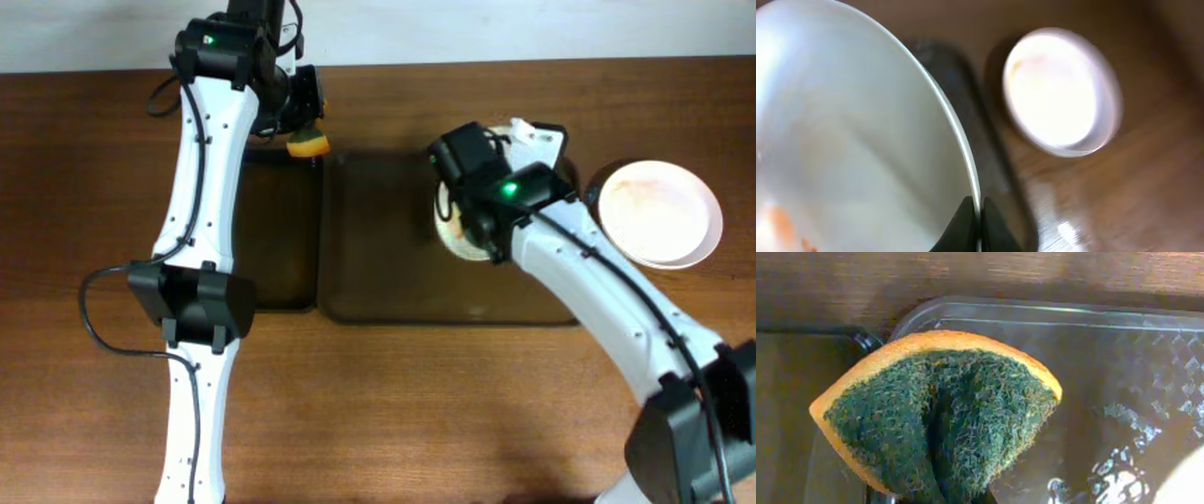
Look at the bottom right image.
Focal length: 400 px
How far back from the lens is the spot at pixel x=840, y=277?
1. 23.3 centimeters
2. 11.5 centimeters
1. 23.3 centimeters

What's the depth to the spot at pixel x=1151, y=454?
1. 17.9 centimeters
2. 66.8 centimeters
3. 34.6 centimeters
3. 34.6 centimeters

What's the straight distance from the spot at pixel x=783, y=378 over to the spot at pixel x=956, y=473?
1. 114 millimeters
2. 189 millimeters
2. 189 millimeters

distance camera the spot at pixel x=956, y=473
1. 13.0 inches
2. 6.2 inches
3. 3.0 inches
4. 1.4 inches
3. 3.0 inches

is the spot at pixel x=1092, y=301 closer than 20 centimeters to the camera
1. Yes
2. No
2. No

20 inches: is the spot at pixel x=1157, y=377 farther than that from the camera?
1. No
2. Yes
1. No

